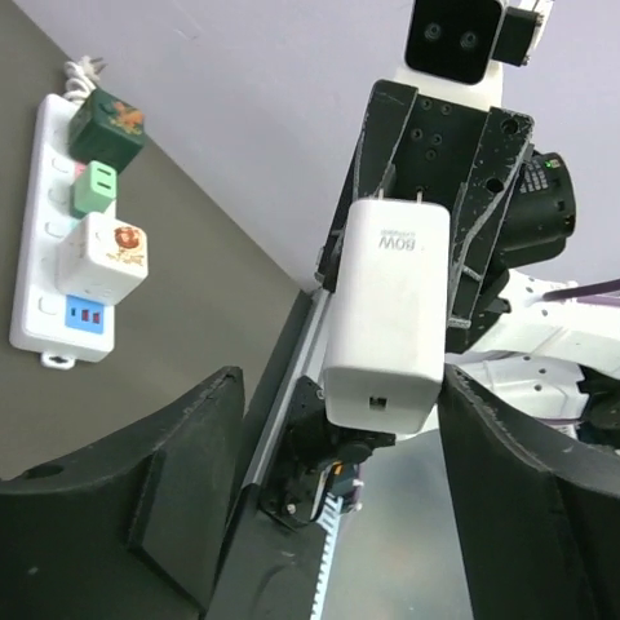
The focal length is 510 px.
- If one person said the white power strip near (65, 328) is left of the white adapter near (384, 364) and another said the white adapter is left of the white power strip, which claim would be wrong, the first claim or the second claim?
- the second claim
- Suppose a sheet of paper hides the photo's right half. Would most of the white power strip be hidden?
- no
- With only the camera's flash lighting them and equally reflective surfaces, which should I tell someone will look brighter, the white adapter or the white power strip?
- the white adapter
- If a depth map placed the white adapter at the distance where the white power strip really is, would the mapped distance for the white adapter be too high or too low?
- too high
